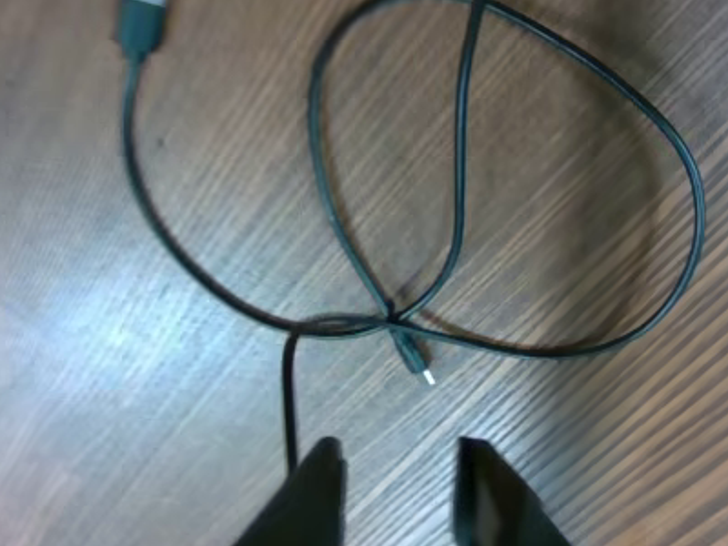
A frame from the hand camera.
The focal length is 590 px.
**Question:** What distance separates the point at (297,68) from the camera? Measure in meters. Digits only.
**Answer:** 0.207

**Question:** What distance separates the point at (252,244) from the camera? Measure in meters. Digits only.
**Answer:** 0.241

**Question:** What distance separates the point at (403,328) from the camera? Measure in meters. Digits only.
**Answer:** 0.243

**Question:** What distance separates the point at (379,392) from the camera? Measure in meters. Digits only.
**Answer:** 0.262

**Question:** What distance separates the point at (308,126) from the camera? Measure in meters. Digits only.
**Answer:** 0.214

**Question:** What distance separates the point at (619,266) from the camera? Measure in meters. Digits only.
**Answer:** 0.218

